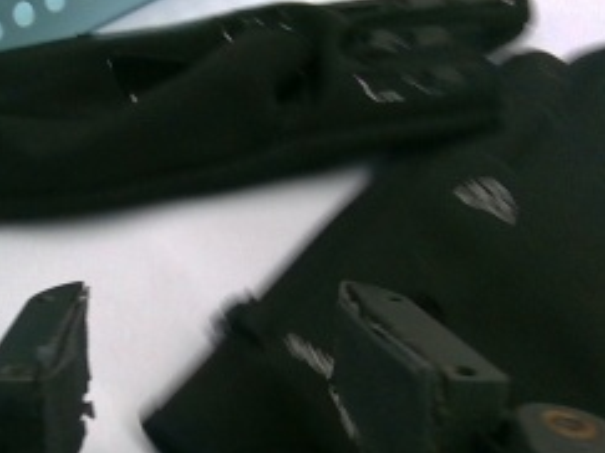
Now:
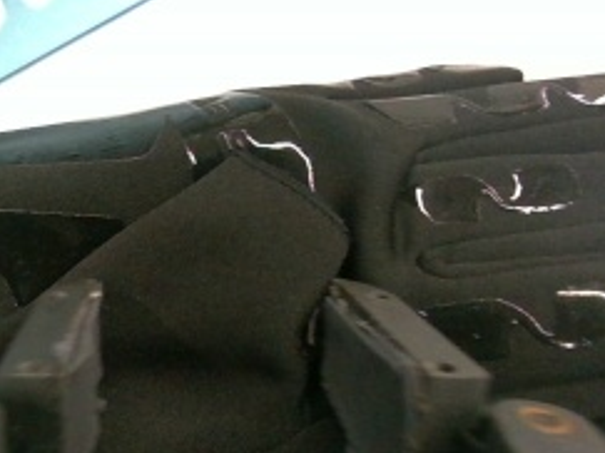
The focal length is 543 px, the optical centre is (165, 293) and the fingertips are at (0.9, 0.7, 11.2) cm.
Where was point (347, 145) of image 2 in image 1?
[318, 21]
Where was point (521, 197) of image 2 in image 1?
[417, 41]
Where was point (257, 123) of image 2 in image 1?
[265, 17]
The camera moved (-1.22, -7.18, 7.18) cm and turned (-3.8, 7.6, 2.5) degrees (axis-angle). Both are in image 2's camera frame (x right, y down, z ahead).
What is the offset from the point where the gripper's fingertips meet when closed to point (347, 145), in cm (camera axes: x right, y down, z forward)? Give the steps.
In image 1: (318, 21)
Lens distortion: small
Without the rotation = (318, 21) rotated by (3.8, -7.6, -2.5) degrees = (234, -23)
Parallax in y = -23 - 145 = -168 px
Pixels from centre = -23 - 293 = -316 px
Depth = (focal length * move down - pixels from centre * move ahead) / parallax = (543 * (-7.18) - (-316) * 7.18) / (-168) = (-3898.74 - (-2268.88)) / (-168) = -1629.86 / (-168) = 9.7 cm
Right of the camera = (x - centre x) * depth / focal length = (347 - 165) * 9.7 / 543 = 3.3 cm
Down from the camera = (y - centre y) * depth / focal length = (145 - 293) * 9.7 / 543 = -2.6 cm
Offset = (right, down, depth) - fingertips = (3.3, -2.6, 9.7) - (0.9, 0.7, 11.2) = (2.4, -3.3, -1.5) cm
Between the fingers? no
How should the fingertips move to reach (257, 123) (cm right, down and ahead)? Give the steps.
In image 1: (265, 17)
Lens distortion: small
Without the rotation = (265, 17) rotated by (3.8, -7.6, -2.5) degrees = (181, -28)
Parallax in y = -28 - 123 = -151 px
Pixels from centre = -28 - 293 = -321 px
Depth = (focal length * move down - pixels from centre * move ahead) / parallax = (543 * (-7.18) - (-321) * 7.18) / (-151) = (-3898.74 - (-2304.78)) / (-151) = -1593.96 / (-151) = 10.6 cm
Right of the camera = (x - centre x) * depth / focal length = (257 - 165) * 10.6 / 543 = 1.8 cm
Down from the camera = (y - centre y) * depth / focal length = (123 - 293) * 10.6 / 543 = -3.3 cm
Offset = (right, down, depth) - fingertips = (1.8, -3.3, 10.6) - (0.9, 0.7, 11.2) = (0.9, -4.0, -0.6) cm
Between the fingers? no
